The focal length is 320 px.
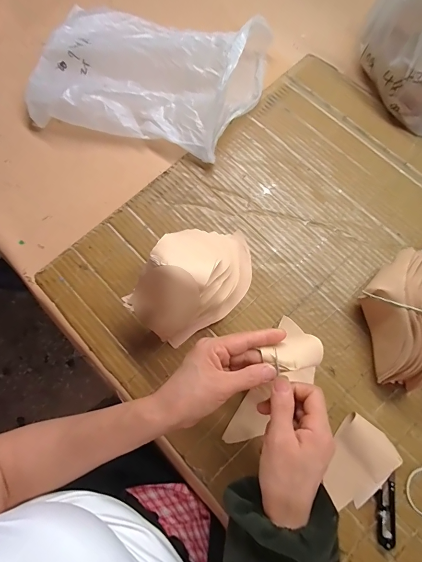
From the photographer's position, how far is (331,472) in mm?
394

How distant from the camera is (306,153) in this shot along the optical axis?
51.6cm

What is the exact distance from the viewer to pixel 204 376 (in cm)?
30.6

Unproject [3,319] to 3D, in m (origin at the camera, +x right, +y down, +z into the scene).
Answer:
(-0.777, 0.143, 1.216)

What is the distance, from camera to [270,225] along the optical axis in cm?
48.6

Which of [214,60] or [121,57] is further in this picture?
[121,57]

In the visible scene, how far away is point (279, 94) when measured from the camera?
0.552m

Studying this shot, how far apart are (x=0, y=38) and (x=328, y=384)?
0.845 meters

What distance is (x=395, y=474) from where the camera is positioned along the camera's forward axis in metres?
0.391

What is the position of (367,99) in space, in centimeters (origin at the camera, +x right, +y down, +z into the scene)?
(26.4, -30.8, 54.8)

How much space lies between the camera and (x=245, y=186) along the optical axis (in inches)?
19.84

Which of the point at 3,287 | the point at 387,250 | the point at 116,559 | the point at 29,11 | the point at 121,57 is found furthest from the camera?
the point at 3,287

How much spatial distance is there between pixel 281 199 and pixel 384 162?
174 millimetres

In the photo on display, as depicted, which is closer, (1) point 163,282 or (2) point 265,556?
(2) point 265,556

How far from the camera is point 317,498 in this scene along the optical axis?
28.9 cm

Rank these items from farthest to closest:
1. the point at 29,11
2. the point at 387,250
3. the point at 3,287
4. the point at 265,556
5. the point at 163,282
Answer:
the point at 3,287 > the point at 29,11 > the point at 387,250 > the point at 163,282 > the point at 265,556

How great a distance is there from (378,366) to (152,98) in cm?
51.3

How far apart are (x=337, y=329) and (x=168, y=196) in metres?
0.316

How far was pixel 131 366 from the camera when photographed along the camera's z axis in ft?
1.416

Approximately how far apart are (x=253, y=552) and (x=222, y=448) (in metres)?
0.139

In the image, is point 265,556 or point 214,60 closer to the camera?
point 265,556

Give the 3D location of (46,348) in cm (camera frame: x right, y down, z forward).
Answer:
(-61.1, 25.3, 120.7)

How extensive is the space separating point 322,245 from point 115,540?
0.413 m
